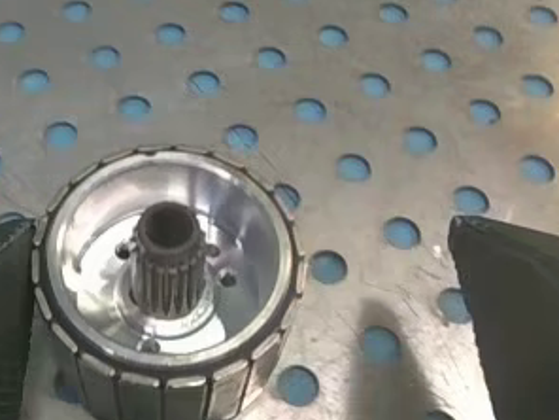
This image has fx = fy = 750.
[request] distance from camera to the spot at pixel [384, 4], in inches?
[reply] Estimated at 6.5 in.
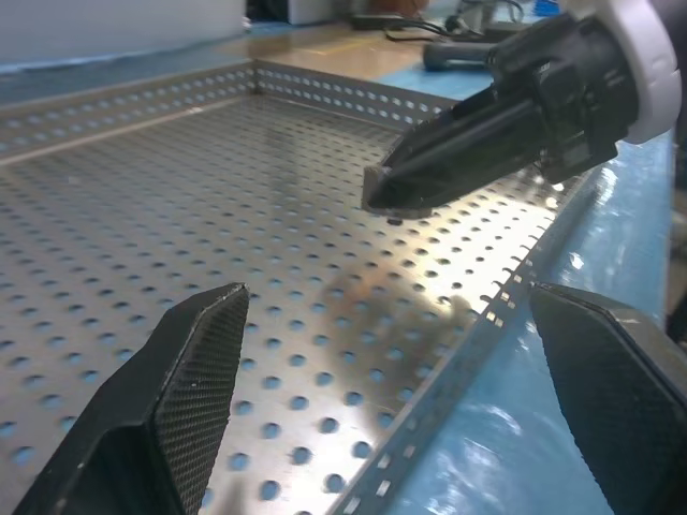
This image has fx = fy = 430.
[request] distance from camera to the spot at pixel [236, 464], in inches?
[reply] Estimated at 5.3 in.
